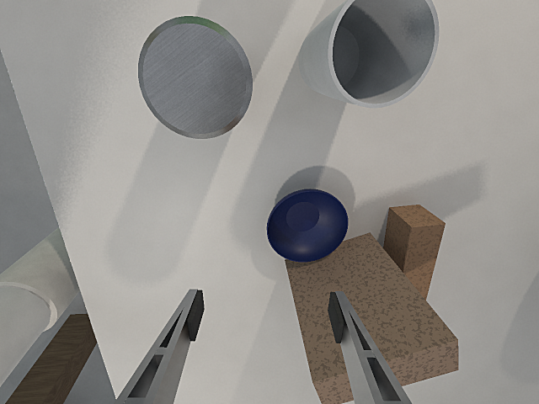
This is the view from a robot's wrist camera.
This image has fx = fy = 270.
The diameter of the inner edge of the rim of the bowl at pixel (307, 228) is 93 mm.
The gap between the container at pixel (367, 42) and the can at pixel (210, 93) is 48 mm.
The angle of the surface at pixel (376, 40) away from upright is 2°.
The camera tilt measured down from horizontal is 65°.
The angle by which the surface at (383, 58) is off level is 88°.
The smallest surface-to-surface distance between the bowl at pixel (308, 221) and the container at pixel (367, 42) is 95 mm.
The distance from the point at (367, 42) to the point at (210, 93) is 169 mm.
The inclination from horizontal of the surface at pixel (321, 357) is 90°.
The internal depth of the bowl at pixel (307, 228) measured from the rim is 29 mm.
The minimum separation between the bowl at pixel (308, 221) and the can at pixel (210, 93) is 102 mm.
